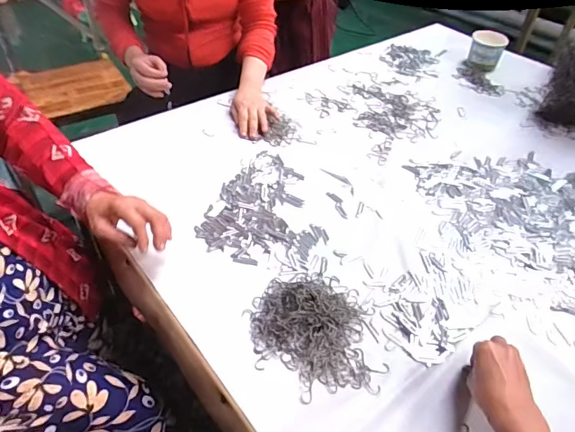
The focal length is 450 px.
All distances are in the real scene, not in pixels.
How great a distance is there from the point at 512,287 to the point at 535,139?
0.461 m

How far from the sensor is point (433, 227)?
2.525 ft

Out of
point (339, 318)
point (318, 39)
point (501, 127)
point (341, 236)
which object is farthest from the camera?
point (318, 39)

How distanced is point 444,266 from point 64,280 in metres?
0.605

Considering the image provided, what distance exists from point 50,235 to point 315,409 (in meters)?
0.497

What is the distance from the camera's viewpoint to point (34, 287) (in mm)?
650

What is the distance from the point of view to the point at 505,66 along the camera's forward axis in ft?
3.981

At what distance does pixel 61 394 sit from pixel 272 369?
307 millimetres

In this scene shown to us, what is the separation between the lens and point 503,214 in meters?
0.787

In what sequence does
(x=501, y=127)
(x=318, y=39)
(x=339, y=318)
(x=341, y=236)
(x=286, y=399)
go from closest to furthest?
(x=286, y=399) → (x=339, y=318) → (x=341, y=236) → (x=501, y=127) → (x=318, y=39)

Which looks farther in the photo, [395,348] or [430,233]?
[430,233]

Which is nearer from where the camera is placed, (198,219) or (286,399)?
(286,399)

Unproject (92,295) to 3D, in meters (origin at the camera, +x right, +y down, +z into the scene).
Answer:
(-0.351, 0.143, 0.804)

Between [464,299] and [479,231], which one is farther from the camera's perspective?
[479,231]

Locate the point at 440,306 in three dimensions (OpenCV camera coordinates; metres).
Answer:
(0.219, 0.129, 0.642)

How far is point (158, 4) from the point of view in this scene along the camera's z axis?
1.050 m

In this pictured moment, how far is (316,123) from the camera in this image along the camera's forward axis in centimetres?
99.7

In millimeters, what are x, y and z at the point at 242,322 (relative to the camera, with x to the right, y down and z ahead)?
(-62, 147, 617)

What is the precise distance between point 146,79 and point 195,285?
0.550 m

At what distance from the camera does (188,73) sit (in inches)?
45.41

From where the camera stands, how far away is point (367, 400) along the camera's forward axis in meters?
0.542

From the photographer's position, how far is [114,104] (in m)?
1.350

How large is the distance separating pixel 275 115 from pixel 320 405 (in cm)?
63.0
